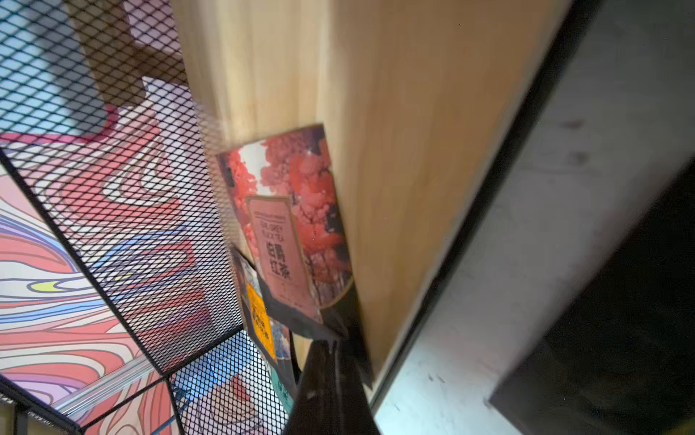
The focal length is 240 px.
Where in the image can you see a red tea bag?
(293, 226)

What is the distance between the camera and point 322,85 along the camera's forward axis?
0.226 ft

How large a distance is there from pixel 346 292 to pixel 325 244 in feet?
0.068

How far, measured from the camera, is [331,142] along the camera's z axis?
75 millimetres

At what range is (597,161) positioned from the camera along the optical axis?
4.7 centimetres

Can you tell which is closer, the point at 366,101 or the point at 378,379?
the point at 366,101

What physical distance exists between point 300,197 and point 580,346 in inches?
3.39

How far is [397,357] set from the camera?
107 mm

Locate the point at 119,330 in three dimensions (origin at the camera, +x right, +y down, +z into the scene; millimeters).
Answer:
(-499, 241, 558)

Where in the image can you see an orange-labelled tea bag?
(257, 319)

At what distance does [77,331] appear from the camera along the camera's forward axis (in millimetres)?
498

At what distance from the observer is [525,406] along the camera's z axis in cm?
7.0

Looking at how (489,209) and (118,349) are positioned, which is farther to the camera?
(118,349)

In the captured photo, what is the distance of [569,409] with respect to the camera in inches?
2.40

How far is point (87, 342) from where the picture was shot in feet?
1.718

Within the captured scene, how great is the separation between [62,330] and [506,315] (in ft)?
2.429

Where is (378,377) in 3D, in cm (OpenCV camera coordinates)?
(1.9, 6.8, 11.0)

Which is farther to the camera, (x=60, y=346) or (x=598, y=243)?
(x=60, y=346)

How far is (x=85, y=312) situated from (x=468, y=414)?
0.692m
